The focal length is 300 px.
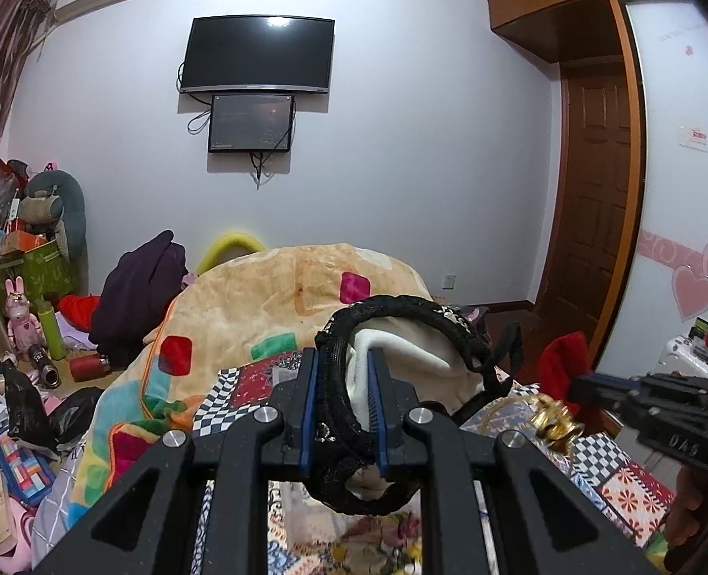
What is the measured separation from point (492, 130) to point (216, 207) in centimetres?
171.3

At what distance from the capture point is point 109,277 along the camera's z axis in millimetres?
673

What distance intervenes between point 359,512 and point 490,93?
2135 mm

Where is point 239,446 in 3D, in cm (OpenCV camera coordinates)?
(-2.8, 4.0, 6.4)

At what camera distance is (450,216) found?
1751 mm

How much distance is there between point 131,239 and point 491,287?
7.655ft

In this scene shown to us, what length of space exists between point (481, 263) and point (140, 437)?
2048mm

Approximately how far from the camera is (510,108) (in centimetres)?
158.8

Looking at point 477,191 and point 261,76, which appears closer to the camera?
point 261,76

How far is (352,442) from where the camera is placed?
92mm

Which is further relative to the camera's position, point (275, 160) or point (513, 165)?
point (513, 165)

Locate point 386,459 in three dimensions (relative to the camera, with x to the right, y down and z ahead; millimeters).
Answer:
(8, 43, 67)

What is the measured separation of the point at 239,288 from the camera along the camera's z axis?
0.716 metres

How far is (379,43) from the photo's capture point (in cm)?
125.2

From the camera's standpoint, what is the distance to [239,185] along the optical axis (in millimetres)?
1363

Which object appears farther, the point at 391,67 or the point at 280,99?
the point at 391,67

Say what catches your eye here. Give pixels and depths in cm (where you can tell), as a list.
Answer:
- wooden door (592, 199): 151.7 cm
- gold ornament (555, 423)
- dark purple garment (137, 297): 63.0 cm
- red cloth (562, 366): 16.1 cm

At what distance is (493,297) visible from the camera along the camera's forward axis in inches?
82.92
